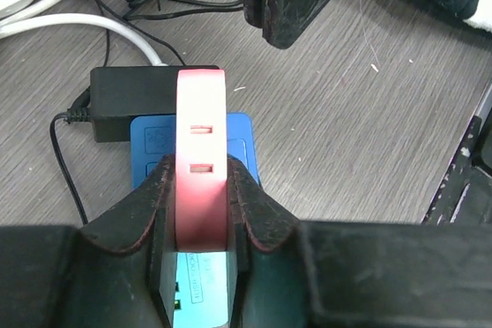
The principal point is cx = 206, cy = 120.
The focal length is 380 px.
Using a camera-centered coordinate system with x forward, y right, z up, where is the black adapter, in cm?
19.9, -3.8, 1.5

